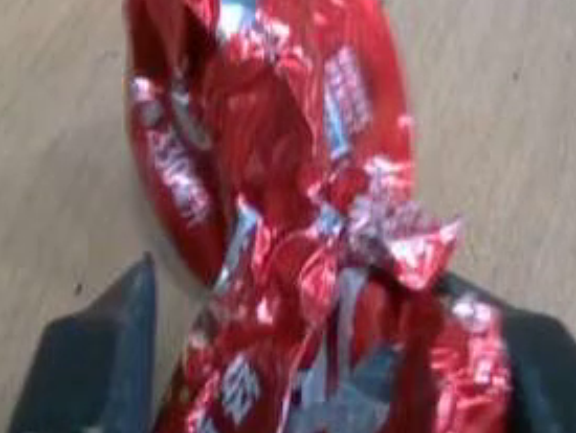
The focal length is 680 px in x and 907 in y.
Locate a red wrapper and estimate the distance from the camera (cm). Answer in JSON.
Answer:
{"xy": [283, 406], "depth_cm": 10.5}

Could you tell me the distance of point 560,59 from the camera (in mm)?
208

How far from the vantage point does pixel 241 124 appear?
0.381 ft

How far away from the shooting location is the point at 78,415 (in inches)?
3.57

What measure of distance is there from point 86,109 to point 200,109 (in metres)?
0.082

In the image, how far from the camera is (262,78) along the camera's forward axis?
115 millimetres

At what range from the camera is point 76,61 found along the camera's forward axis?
200mm

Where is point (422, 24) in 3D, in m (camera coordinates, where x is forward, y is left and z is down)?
(0.212, -0.039, -0.042)

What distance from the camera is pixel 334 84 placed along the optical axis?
0.123 m

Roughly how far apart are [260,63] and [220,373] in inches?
1.53

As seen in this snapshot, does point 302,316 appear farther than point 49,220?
No

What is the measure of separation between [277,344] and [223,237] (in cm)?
2.7

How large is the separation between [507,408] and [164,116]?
0.072 metres

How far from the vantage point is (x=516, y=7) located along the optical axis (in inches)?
8.55

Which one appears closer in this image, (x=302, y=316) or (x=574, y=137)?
(x=302, y=316)

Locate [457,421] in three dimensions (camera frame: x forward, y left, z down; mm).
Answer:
(98, -24, 22)

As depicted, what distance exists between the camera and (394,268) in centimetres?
11.0

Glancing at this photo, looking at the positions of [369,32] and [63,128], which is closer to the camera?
[369,32]
